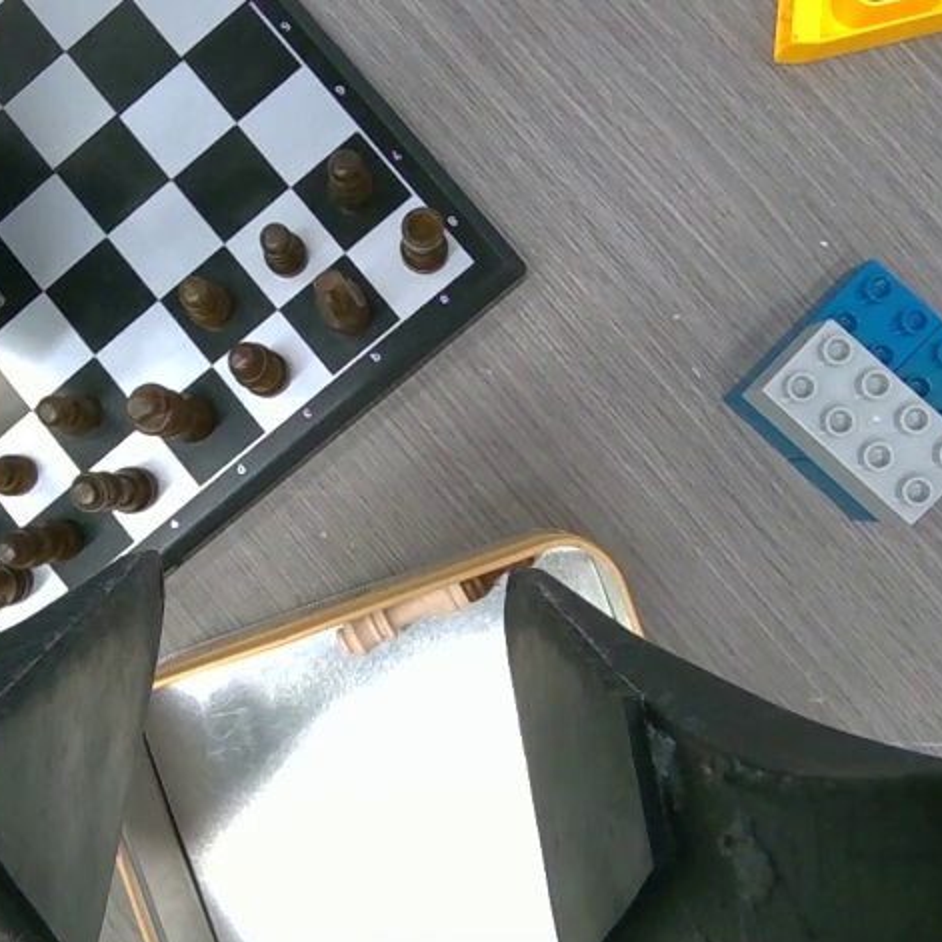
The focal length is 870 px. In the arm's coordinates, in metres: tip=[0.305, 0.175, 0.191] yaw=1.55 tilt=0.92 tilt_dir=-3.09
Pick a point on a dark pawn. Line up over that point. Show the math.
Dark pawn: pixel (255, 361)
Spot straight below the gripper: (378, 546)
Gap right in the image ≈ -0.037 m
Gap up in the image ≈ 0.060 m
Image right, in the arm's axes = (cos(yaw), sin(yaw)) = (cos(1.55), sin(1.55)) = (0.021, 1.000)
Image up, in the arm's axes = (-sin(yaw), cos(yaw)) = (-1.000, 0.021)
Move = gap right × image right + gap up × image up = -0.037 × (0.021, 1.000) + 0.060 × (-1.000, 0.021) = (-0.061, -0.036) m
Goal = tip + move = (0.305, 0.175) + (-0.061, -0.036) = (0.244, 0.139) m
Length of the move = √((-0.061)² + (-0.036)²) = 0.071 m
Lined up before moving (within 0.02 m)? 0.071 ≥ 0.02, so no
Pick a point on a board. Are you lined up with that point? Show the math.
Board: pixel (119, 129)
Spot straight below the gripper: (378, 546)
Gap right in the image ≈ -0.096 m
Gap up in the image ≈ 0.154 m
Image right, in the arm's axes = (cos(yaw), sin(yaw)) = (cos(1.55), sin(1.55)) = (0.021, 1.000)
Image up, in the arm's axes = (-sin(yaw), cos(yaw)) = (-1.000, 0.021)
Move = gap right × image right + gap up × image up = -0.096 × (0.021, 1.000) + 0.154 × (-1.000, 0.021) = (-0.156, -0.093) m
Goal = tip + move = (0.305, 0.175) + (-0.156, -0.093) = (0.149, 0.082) m
Length of the move = √((-0.156)² + (-0.093)²) = 0.182 m
Lined up (within 0.02 m)? 0.182 ≥ 0.02, so no
